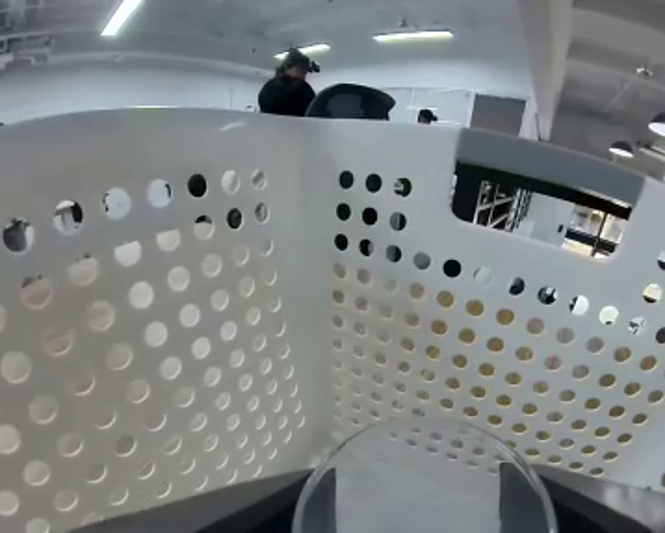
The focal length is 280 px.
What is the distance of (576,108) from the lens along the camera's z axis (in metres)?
4.462

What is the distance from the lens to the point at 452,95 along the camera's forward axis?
438.9 cm

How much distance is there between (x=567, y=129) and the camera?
4.735m

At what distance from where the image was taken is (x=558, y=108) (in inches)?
186.17

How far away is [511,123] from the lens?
394.1 cm

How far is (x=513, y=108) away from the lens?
12.632 ft

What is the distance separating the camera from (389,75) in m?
4.824

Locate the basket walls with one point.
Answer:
(104, 364)
